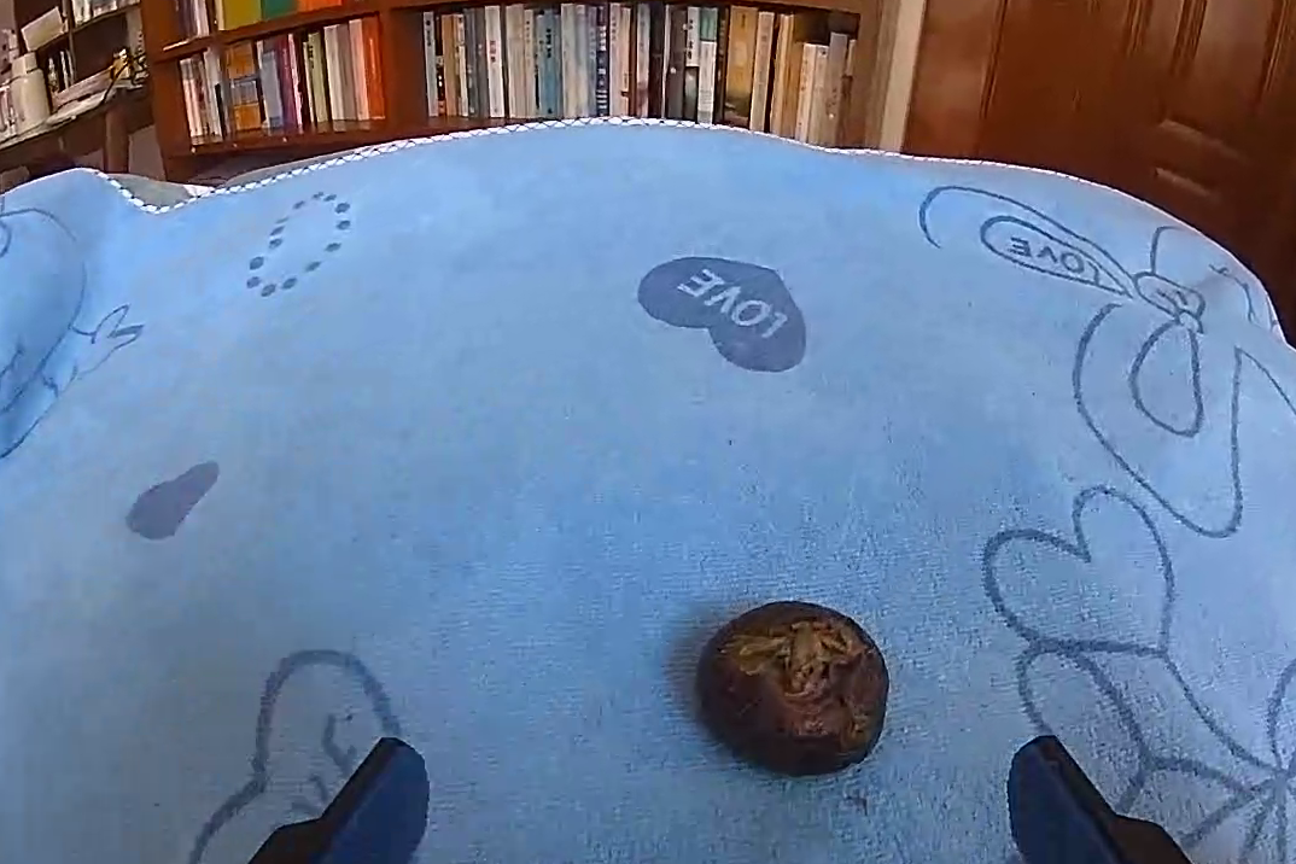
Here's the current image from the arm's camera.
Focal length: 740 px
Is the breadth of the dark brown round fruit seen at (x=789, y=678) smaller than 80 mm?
yes

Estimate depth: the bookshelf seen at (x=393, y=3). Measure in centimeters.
Its depth is about 95.3 cm.

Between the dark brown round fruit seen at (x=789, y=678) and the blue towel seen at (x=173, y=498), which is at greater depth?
The blue towel is farther.

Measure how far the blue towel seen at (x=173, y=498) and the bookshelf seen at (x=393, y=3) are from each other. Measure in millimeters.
~1254 mm

